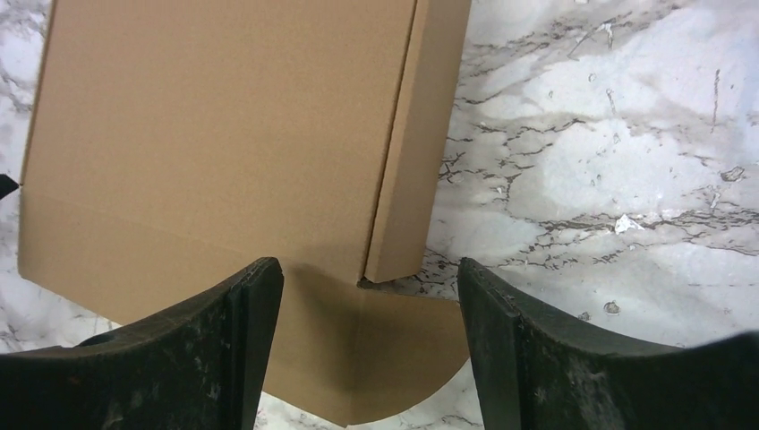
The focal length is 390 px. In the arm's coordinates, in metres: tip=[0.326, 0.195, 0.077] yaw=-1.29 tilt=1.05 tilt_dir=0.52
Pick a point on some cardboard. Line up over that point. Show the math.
Cardboard: at (241, 120)
Going straight down, the gripper lands at: (368, 266)
Error right in the image ≈ -0.061 m
Error up in the image ≈ 0.066 m
Image right, in the arm's axes = (cos(yaw), sin(yaw)) = (cos(-1.29), sin(-1.29)) = (0.277, -0.961)
Image up, in the arm's axes = (-sin(yaw), cos(yaw)) = (0.961, 0.277)
Move = error right * image right + error up * image up = -0.061 * (0.277, -0.961) + 0.066 * (0.961, 0.277) = (0.047, 0.077) m
Goal = tip + move = (0.326, 0.195) + (0.047, 0.077) = (0.373, 0.272) m
Length of the move = sqrt(0.047^2 + 0.077^2) = 0.090 m
Lined up before moving (within 0.02 m)? 0.090 >= 0.02, so no
